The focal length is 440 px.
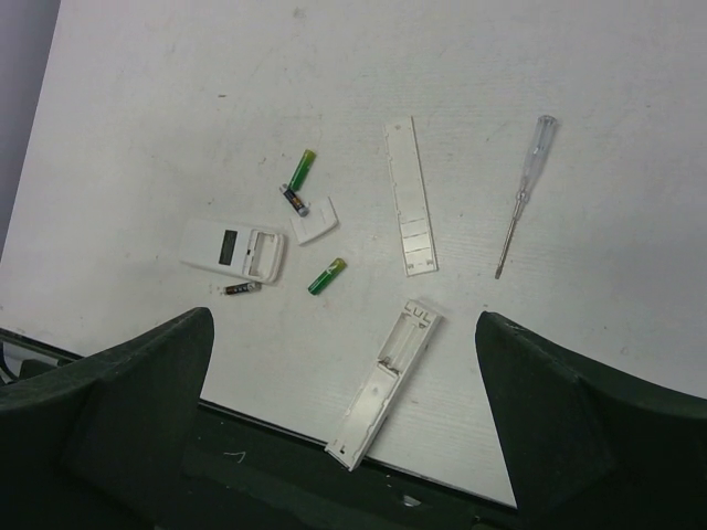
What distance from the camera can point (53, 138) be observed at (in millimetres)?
651

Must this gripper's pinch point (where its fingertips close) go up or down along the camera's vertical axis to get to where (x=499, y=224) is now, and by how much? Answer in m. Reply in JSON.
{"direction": "up", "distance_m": 0.051}

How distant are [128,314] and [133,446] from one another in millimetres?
492

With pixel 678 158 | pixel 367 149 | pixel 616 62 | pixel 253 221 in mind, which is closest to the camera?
pixel 678 158

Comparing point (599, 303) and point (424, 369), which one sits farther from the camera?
point (424, 369)

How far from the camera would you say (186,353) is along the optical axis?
125mm

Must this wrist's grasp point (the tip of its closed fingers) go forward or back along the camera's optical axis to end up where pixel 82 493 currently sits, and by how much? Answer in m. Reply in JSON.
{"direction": "back", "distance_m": 0.073}

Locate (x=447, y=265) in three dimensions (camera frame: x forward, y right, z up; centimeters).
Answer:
(37.2, 8.3, -0.2)

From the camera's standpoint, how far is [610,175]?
32.9 cm

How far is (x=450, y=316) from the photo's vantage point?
36.5 cm

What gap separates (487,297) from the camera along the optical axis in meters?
0.354

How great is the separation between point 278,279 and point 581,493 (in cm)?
38.1

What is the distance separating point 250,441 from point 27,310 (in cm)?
42.8

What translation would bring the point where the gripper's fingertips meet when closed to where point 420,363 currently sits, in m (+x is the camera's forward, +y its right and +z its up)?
(0.221, 0.062, -0.067)

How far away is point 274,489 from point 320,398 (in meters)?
0.100

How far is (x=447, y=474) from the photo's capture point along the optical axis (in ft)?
1.143

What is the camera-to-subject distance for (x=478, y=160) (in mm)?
373

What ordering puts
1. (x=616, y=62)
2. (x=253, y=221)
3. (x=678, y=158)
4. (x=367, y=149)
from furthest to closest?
(x=253, y=221)
(x=367, y=149)
(x=616, y=62)
(x=678, y=158)

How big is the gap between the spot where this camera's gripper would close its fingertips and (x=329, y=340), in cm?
26.6

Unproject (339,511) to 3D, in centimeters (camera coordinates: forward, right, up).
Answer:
(38.0, -1.0, -21.9)

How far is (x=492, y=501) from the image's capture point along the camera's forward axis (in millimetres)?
334

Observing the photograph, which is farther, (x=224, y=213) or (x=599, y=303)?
(x=224, y=213)

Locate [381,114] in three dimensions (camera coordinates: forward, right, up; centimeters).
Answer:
(42.0, 3.0, 14.4)

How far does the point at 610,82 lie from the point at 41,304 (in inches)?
28.49

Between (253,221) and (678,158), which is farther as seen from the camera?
(253,221)

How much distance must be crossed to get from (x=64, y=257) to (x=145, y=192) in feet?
0.555

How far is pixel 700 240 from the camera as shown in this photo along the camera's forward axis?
29.9 centimetres
